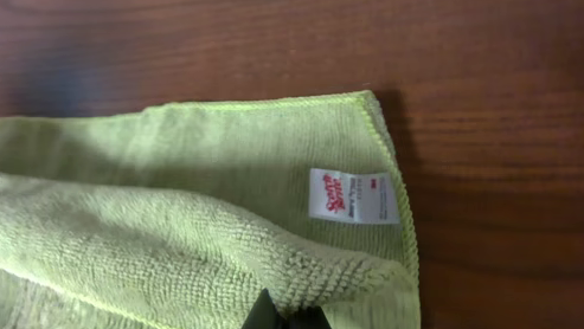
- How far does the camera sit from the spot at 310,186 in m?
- approximately 0.166m
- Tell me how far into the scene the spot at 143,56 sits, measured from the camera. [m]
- approximately 0.240m
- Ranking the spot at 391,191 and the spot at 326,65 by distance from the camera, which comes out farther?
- the spot at 326,65
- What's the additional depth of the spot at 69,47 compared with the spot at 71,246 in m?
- approximately 0.106m
